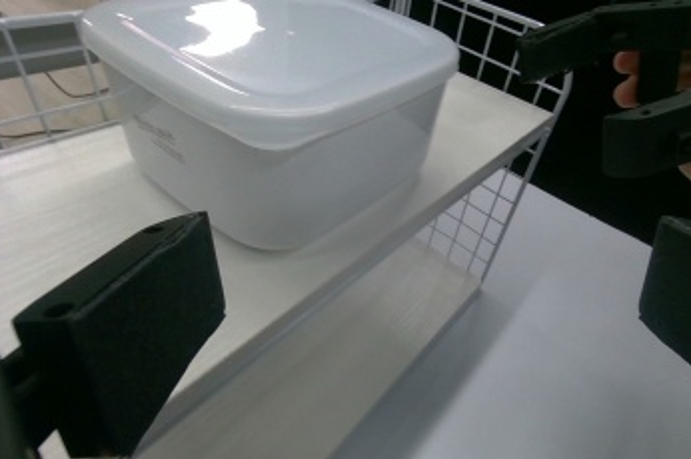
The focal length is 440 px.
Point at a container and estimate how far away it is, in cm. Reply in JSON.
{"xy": [280, 110], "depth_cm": 12.6}
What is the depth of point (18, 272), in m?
0.15
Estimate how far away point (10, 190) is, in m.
0.17
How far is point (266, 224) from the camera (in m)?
0.16
